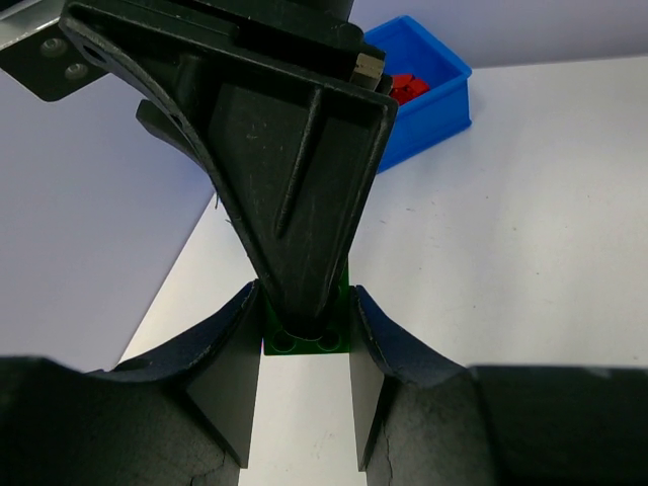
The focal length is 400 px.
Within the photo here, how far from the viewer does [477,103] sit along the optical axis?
0.551 metres

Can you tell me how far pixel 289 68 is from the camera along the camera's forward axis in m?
0.117

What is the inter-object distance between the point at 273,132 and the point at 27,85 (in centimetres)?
12.0

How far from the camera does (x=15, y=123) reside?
40.3 centimetres

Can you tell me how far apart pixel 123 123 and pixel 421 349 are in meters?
0.532

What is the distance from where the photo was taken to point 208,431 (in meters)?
0.077

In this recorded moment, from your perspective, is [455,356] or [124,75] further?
[455,356]

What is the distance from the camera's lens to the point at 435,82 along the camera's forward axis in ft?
1.834

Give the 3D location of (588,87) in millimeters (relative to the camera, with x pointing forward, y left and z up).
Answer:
(500, -340, 202)

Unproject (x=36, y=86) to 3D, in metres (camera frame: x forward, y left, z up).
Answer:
(0.167, 0.122, 0.068)

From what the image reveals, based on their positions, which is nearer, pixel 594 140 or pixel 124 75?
pixel 124 75

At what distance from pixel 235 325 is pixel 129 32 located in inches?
3.52

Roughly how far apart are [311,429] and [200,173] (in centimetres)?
41.7

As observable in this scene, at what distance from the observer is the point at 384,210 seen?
51.0 cm

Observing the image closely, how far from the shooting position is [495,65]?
613 millimetres

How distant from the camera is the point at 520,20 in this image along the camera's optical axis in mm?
550

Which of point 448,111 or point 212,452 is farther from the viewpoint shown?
point 448,111
